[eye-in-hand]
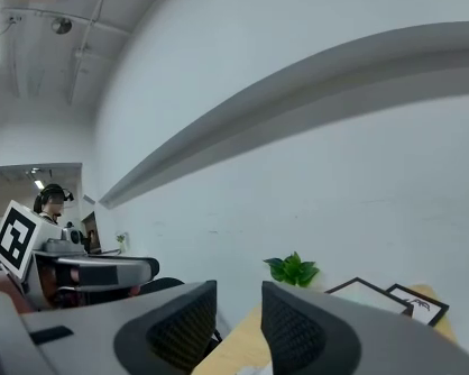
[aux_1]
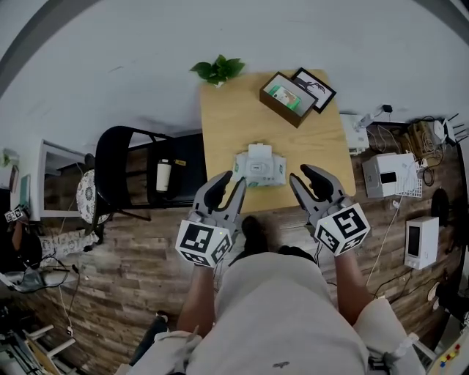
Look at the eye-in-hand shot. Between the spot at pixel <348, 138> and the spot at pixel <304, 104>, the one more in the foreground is the spot at pixel <348, 138>.
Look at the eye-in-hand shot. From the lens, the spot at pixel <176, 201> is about 109.5 cm away.
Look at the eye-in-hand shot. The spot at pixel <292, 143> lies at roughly 61.0 cm from the camera.
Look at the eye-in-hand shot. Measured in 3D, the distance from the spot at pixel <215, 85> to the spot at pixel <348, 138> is 52.1 cm.
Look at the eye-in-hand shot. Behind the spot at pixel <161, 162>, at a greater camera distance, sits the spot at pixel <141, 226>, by 36.6 cm.
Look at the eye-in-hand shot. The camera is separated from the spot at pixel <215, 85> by 61.8 cm.
